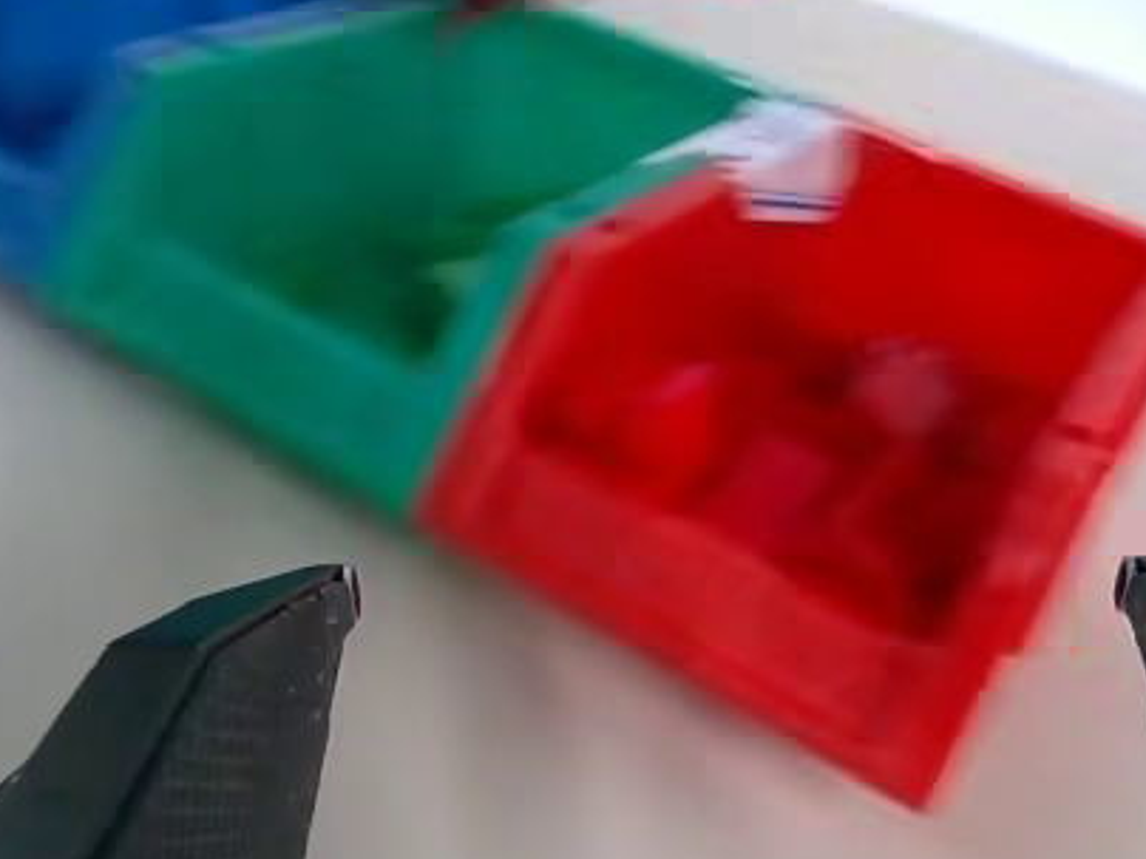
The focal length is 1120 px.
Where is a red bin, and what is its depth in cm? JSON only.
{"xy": [804, 455], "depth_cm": 25.9}
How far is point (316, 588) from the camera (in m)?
0.091
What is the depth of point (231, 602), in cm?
8.2
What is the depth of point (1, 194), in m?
0.272
